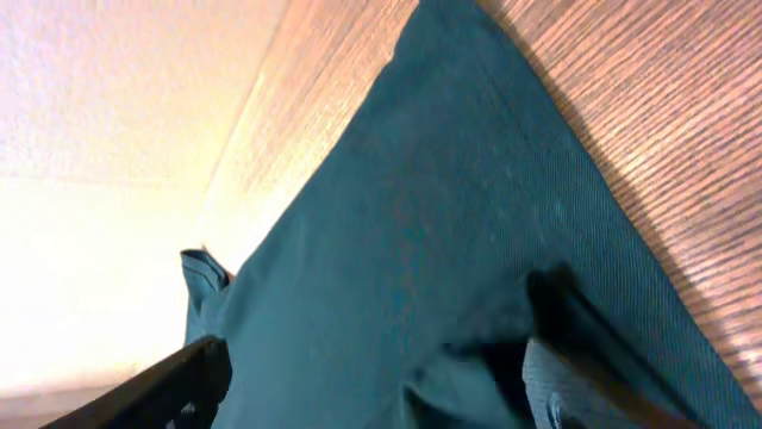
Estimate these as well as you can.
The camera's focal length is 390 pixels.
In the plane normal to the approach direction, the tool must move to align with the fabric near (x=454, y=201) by 1.4 inches right and 0.1 inches up.
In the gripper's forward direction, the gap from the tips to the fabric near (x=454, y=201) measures 3.7 inches.
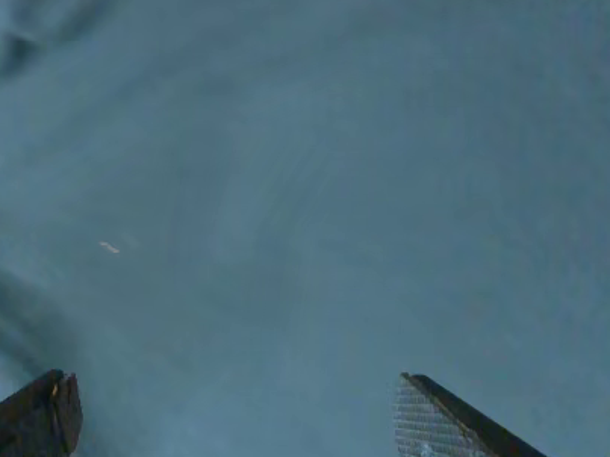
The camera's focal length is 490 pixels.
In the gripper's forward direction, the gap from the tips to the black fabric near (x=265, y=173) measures 7.1 inches.
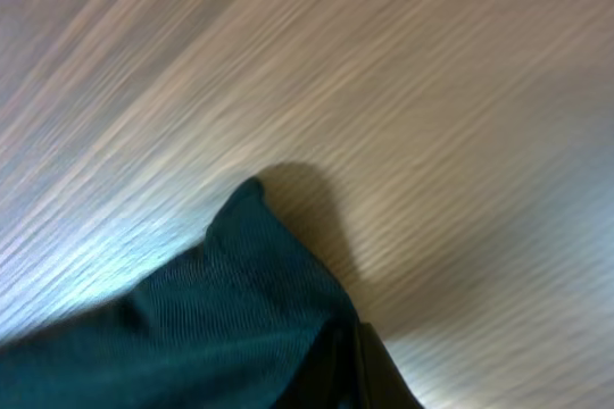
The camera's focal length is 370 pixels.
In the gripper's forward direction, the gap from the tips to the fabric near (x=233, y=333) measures 0.2 inches.
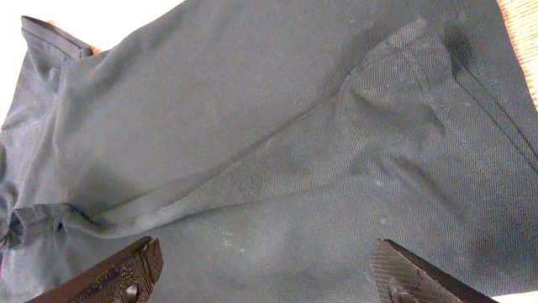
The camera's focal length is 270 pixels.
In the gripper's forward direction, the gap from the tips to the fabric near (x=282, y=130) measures 5.0 inches.
